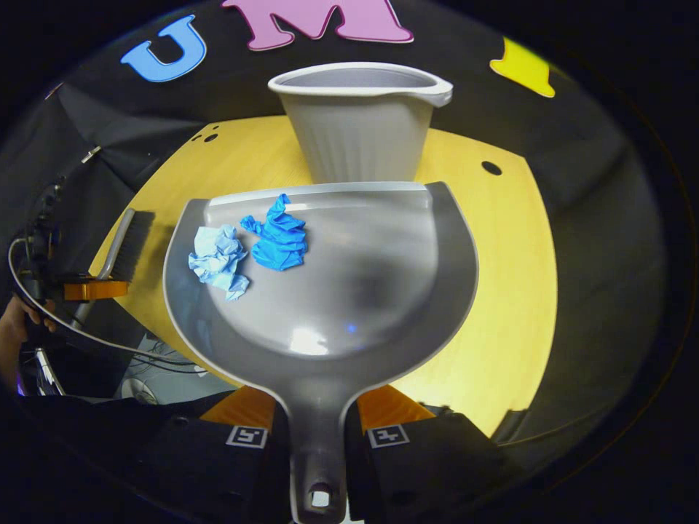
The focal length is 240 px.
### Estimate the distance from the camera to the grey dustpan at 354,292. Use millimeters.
about 153mm

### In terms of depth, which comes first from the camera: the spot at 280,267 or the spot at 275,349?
the spot at 275,349

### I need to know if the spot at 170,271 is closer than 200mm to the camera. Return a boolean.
true

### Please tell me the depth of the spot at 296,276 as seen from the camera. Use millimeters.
about 156mm

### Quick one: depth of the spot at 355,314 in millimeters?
about 146mm

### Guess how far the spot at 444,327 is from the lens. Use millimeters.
about 117mm

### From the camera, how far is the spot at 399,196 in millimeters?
about 173mm

